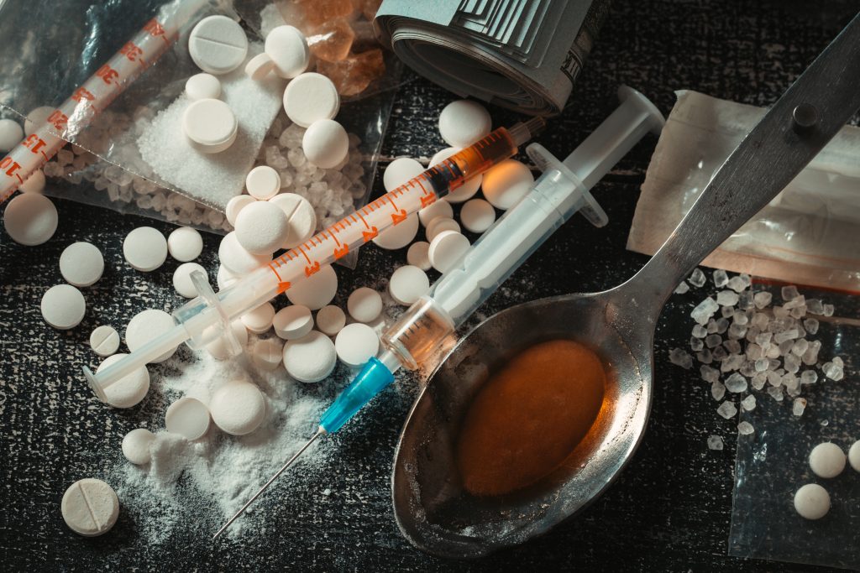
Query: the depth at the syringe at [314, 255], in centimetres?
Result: 21 cm.
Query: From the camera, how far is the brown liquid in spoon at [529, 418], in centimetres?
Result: 21 cm.
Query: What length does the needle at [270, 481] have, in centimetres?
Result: 3 cm.
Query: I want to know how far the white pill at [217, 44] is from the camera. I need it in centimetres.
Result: 22 cm.
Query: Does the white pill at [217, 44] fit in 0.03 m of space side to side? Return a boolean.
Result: True
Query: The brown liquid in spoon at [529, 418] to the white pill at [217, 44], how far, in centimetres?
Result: 10 cm.
